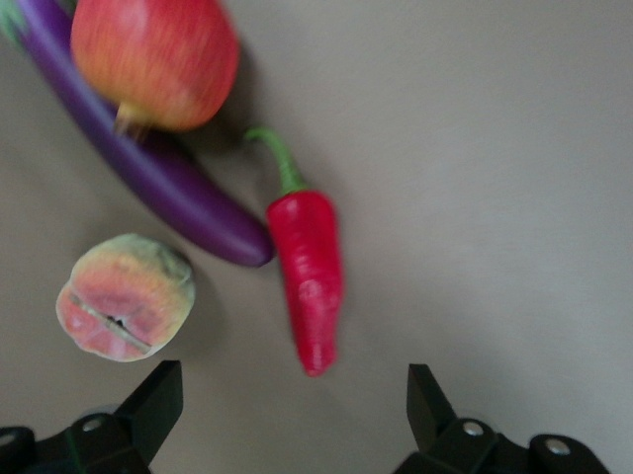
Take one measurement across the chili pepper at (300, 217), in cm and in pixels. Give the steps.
True size: about 14.6 cm
Endpoints: (282, 141), (334, 359)
Size in the image = sqrt((334 - 282)^2 + (359 - 141)^2) = 224 px
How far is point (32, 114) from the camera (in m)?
0.247
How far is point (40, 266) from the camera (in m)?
0.280
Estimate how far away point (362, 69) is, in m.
0.225
